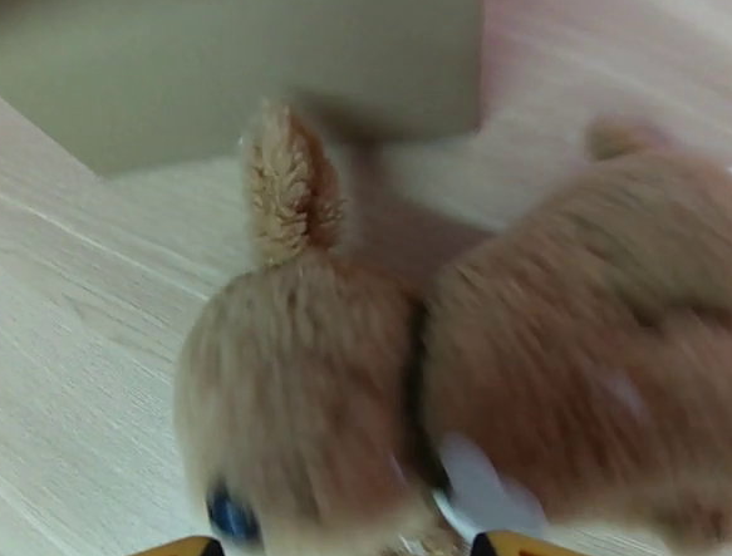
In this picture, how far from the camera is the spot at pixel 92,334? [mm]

274 mm

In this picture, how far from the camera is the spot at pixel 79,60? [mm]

185 mm

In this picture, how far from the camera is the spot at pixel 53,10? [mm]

151 mm

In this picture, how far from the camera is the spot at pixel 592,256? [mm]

140 mm

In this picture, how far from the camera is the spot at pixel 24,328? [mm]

283 mm

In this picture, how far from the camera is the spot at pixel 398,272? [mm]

257 mm

